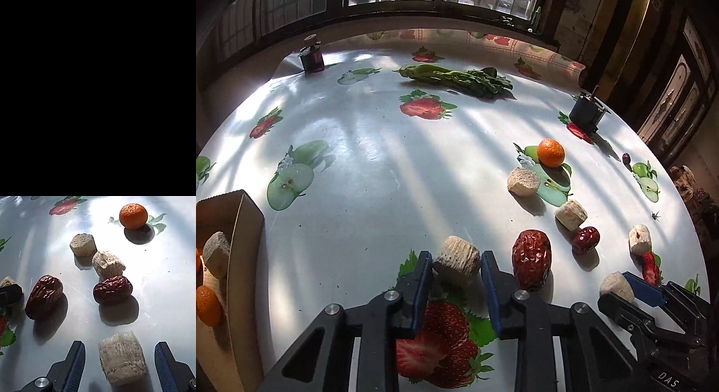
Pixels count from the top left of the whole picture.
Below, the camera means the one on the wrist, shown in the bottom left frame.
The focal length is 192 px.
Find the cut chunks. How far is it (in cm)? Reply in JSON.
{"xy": [122, 358], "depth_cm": 10.5}
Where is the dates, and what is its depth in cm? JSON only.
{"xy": [44, 296], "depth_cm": 15.7}
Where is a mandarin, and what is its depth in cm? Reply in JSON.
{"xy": [133, 215], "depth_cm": 19.8}
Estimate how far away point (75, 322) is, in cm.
15.8
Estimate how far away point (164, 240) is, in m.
0.19
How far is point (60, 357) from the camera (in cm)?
14.1
